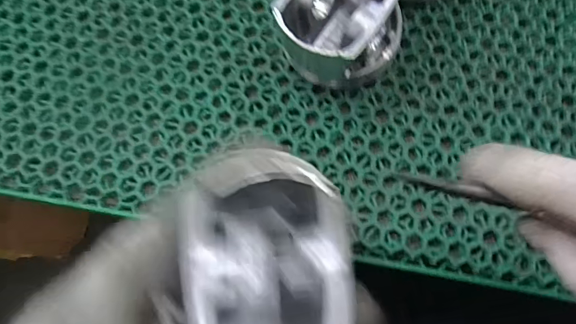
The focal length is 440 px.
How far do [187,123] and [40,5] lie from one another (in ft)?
0.458

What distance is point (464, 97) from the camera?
26.7cm

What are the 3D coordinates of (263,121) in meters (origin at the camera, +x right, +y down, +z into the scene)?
(-0.014, -0.025, 0.275)

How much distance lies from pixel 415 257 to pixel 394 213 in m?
0.027

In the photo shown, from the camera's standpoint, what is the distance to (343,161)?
0.261m

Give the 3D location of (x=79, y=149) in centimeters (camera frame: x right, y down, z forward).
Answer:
(-12.3, -0.8, 27.9)

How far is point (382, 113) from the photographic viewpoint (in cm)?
26.9

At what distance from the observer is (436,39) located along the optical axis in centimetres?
28.0

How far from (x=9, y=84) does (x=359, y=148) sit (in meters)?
0.225

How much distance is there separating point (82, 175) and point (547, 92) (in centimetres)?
28.8

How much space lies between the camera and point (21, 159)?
0.923 feet

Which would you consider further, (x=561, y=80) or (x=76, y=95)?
(x=76, y=95)

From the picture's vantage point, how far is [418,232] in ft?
0.803

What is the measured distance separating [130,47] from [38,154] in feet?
0.281

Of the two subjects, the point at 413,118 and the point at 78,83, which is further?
the point at 78,83

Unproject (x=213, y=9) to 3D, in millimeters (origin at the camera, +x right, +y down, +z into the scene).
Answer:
(-49, -103, 301)

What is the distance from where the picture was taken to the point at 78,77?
0.295 m

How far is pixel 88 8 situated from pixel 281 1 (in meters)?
0.145

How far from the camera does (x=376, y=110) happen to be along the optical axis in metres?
0.270

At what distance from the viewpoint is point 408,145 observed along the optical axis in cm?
26.1
